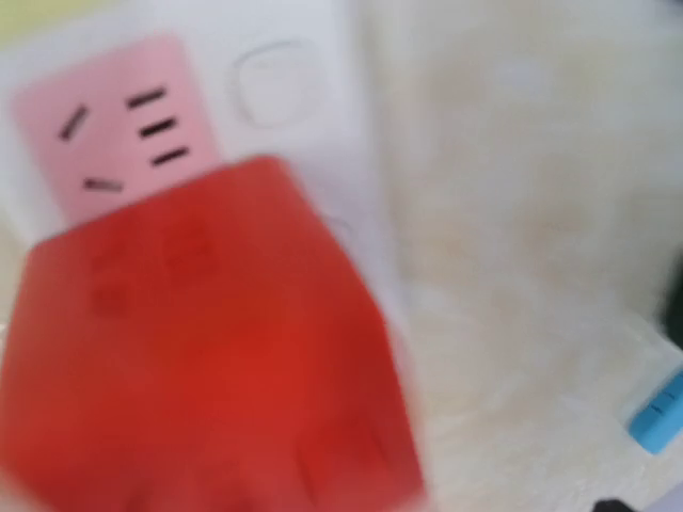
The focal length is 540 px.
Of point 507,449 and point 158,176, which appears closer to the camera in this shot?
point 158,176

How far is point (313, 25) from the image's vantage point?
0.309 ft

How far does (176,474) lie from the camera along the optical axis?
0.224 feet

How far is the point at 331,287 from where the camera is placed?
0.076 meters

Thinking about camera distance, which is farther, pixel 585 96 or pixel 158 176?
pixel 585 96

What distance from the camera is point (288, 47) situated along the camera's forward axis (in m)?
0.095

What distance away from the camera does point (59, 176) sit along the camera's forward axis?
93 mm

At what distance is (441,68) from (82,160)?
0.318 feet

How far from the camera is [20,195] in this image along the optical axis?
0.094 metres

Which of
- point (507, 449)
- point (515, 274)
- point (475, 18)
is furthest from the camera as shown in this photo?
point (507, 449)

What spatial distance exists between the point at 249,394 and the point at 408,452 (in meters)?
0.031

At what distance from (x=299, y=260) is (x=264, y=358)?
0.018 meters

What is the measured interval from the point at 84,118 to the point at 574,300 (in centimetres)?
21.3

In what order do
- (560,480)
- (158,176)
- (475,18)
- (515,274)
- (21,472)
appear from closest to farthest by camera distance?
1. (21,472)
2. (158,176)
3. (475,18)
4. (515,274)
5. (560,480)

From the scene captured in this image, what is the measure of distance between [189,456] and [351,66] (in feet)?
0.248

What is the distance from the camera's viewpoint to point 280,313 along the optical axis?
0.072m

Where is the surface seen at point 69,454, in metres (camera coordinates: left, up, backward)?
(0.034, -0.025, -0.063)

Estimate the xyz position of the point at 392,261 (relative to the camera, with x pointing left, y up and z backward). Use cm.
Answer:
(-1.8, -0.2, -17.9)

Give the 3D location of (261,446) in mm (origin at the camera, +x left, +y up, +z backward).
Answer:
(10, -26, -71)

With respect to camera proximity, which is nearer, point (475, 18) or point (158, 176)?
point (158, 176)

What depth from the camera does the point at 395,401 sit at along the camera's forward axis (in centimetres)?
7.6

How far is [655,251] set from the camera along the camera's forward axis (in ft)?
0.781

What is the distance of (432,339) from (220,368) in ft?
0.500
